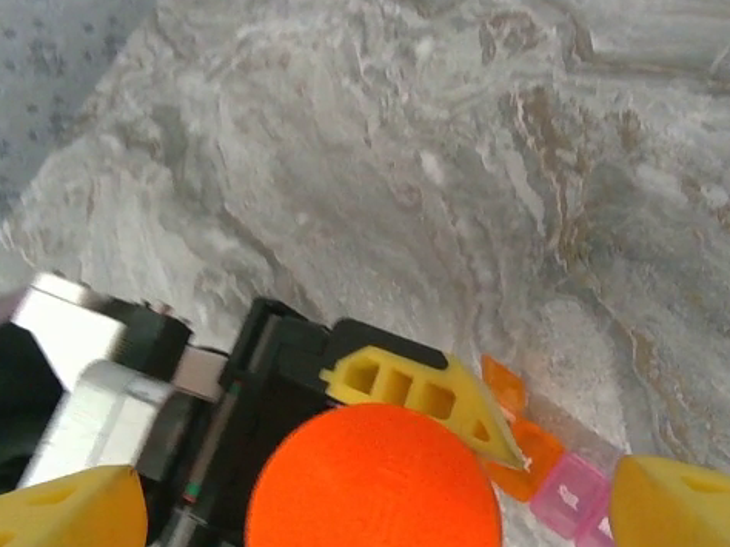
nearer the camera, the cap @ (373, 515) or the surface at (504, 14): The cap @ (373, 515).
camera-to-surface at (621, 156) distance: 388 mm.
camera distance difference the surface at (33, 174) vs the surface at (402, 373): 550 mm.
distance camera to the surface at (584, 496): 319 mm.
distance from the surface at (485, 358) to the cap @ (373, 515): 226 mm.
the surface at (504, 14) → the surface at (402, 373) length: 372 mm.
